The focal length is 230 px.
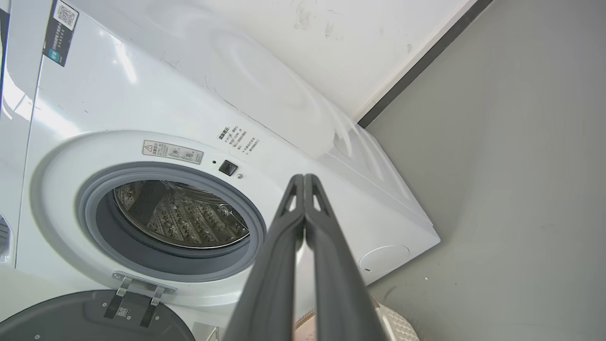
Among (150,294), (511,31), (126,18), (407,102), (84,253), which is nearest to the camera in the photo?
(126,18)

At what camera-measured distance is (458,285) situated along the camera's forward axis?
452mm

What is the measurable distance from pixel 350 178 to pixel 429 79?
0.656 meters

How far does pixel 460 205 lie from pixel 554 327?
26.0 cm

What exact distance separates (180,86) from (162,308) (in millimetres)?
535

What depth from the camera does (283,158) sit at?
0.337 metres

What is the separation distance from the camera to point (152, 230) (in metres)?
0.594

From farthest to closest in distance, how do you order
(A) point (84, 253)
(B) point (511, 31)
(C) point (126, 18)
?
(B) point (511, 31), (A) point (84, 253), (C) point (126, 18)

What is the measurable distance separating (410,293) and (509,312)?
0.185m

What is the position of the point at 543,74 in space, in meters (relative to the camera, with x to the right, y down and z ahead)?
(0.552, -0.213, 0.508)

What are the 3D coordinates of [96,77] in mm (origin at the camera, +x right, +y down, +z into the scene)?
(-232, -102, 256)

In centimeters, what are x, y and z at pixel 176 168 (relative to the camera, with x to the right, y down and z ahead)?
(-19.3, 0.1, 36.0)

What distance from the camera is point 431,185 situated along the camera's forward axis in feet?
2.026

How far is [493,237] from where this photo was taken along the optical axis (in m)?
0.444

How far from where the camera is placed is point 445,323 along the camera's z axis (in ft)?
1.436

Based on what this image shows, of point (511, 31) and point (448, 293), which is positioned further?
point (511, 31)

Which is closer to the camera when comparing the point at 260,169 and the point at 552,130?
the point at 260,169

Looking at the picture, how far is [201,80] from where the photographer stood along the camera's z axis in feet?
0.923

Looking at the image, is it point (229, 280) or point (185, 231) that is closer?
point (229, 280)

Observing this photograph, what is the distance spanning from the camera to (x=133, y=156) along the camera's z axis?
0.340 m

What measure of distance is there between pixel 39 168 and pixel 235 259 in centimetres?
38.1

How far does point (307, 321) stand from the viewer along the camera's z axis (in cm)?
52.6

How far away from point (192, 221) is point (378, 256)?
23.23 inches
